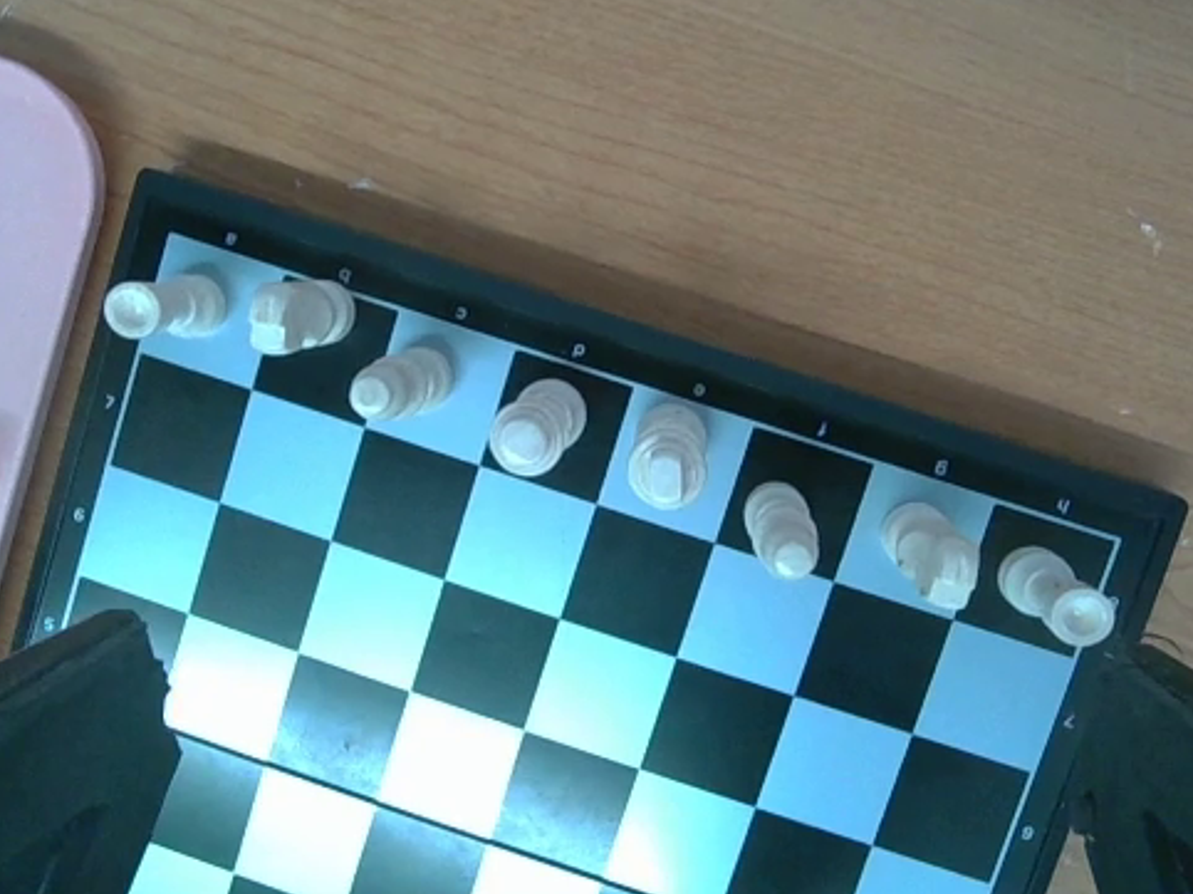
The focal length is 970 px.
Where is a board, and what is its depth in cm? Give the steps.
Position in the image: (478, 699)
Endpoints: (49, 522), (1059, 841)
Size in the image = sqrt((1059 - 49)^2 + (841 - 522)^2) = 1059 px
Actual size ≈ 27.8 cm
Depth = focal length * actual size / size in the image = 970 * 27.8 / 1059 = 25.5 cm
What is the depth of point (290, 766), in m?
0.257
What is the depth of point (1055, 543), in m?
0.241
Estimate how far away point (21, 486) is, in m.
0.266
